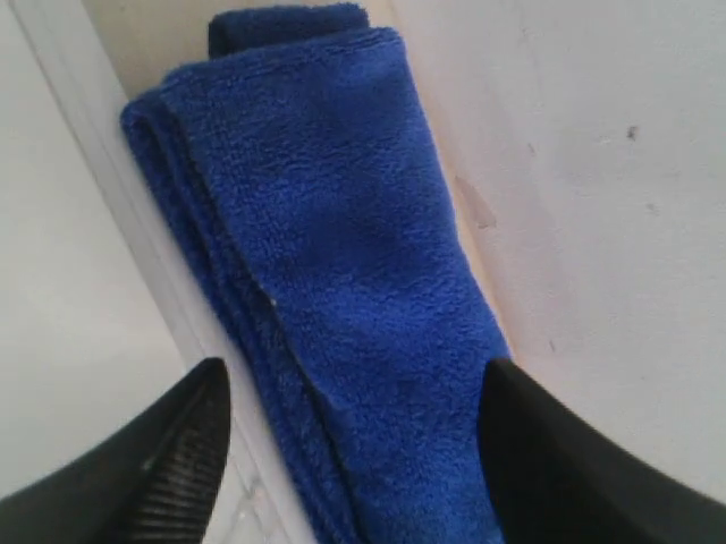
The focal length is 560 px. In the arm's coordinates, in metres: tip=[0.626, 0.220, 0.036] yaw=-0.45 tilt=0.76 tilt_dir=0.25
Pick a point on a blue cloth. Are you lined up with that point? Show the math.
Blue cloth: at (342, 285)
Where the gripper would land, going straight down: (317, 388)
Error right in the picture ~ 0.001 m
Error up in the picture ~ 0.025 m
Picture right, in the arm's axes = (cos(yaw), sin(yaw)) = (cos(-0.45), sin(-0.45)) = (0.900, -0.435)
Picture up, in the arm's axes = (-sin(yaw), cos(yaw)) = (0.435, 0.900)
Move = error right * picture right + error up * picture up = 0.001 * (0.900, -0.435) + 0.025 * (0.435, 0.900) = (0.012, 0.022) m
Goal = tip + move = (0.626, 0.220) + (0.012, 0.022) = (0.638, 0.242) m
Length of the move = sqrt(0.012**2 + 0.022**2) = 0.025 m
Lined up (within 0.02 m)? 0.025 >= 0.02, so no
